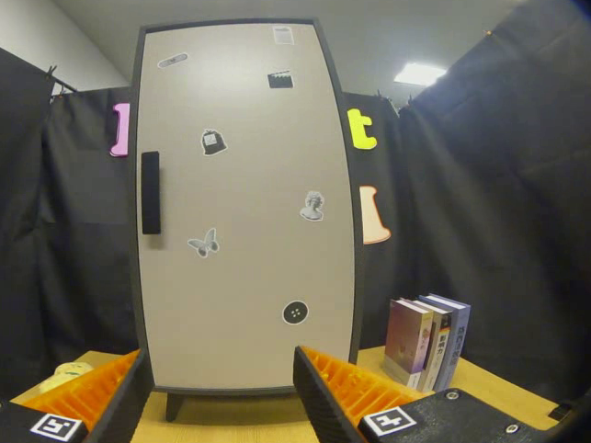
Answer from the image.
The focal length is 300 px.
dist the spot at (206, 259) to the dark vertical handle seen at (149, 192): 14.7cm
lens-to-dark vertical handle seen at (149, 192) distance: 40.4cm
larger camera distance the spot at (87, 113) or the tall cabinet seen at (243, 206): the spot at (87, 113)
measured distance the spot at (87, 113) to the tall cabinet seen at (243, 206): 114.0cm
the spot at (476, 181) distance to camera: 112.7cm
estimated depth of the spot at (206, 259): 44.7cm
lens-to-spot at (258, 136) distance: 47.6cm
